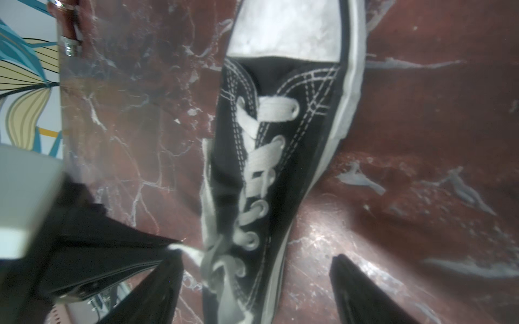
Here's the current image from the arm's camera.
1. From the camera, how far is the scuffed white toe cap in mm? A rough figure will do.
82mm
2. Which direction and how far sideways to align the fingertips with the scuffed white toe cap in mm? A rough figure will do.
Right 14mm
